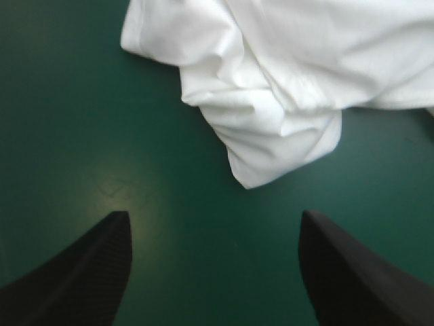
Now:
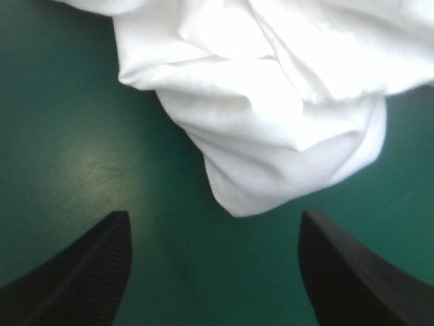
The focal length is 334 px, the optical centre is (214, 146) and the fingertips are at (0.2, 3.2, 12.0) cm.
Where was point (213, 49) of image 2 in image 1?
[235, 83]
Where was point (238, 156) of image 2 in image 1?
[248, 145]
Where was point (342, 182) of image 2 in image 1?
[312, 163]
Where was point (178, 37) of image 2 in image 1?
[216, 77]
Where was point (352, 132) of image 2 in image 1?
[313, 129]
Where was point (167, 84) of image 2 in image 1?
[208, 101]
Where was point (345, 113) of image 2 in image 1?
[310, 118]
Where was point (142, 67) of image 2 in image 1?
[195, 93]
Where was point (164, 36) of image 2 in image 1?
[208, 77]
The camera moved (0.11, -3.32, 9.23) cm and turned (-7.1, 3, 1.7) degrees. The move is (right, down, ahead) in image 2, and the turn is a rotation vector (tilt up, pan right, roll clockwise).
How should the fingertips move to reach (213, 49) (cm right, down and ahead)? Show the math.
Same point in image 1: (235, 83)
Lens distortion: small
With the camera's turn undone = (235, 83) rotated by (7.1, -3, -1.7) degrees = (215, 39)
Shift in y = 39 - 49 = -10 px
Pixels from centre = 39 - 146 = -107 px
Depth = (focal length * move down - pixels from centre * move ahead) / shift = (334 * (-3.32) - (-107) * 9.23) / (-10) = (-1108.88 - (-987.61)) / (-10) = -121.27 / (-10) = 12.1 cm
Right of the camera = (x - centre x) * depth / focal length = (213 - 214) * 12.1 / 334 = 0.0 cm
Down from the camera = (y - centre y) * depth / focal length = (49 - 146) * 12.1 / 334 = -3.5 cm
From the fingertips = (right, down, depth) - fingertips = (0.0, -3.5, 12.1) - (0.2, 3.2, 12.0) = (-0.2, -6.7, 0.1) cm
Between the fingers? no
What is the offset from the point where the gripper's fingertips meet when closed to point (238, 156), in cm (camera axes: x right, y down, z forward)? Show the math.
Same point in image 1: (248, 145)
Lens distortion: small
With the camera's turn undone = (248, 145) rotated by (7.1, -3, -1.7) degrees = (230, 103)
Shift in y = 103 - 156 = -53 px
Pixels from centre = 103 - 146 = -43 px
Depth = (focal length * move down - pixels from centre * move ahead) / shift = (334 * (-3.32) - (-43) * 9.23) / (-53) = (-1108.88 - (-396.89)) / (-53) = -711.99 / (-53) = 13.4 cm
Right of the camera = (x - centre x) * depth / focal length = (238 - 214) * 13.4 / 334 = 1.0 cm
Down from the camera = (y - centre y) * depth / focal length = (156 - 146) * 13.4 / 334 = 0.4 cm
From the fingertips = (right, down, depth) - fingertips = (1.0, 0.4, 13.4) - (0.2, 3.2, 12.0) = (0.8, -2.8, 1.4) cm
Between the fingers? no
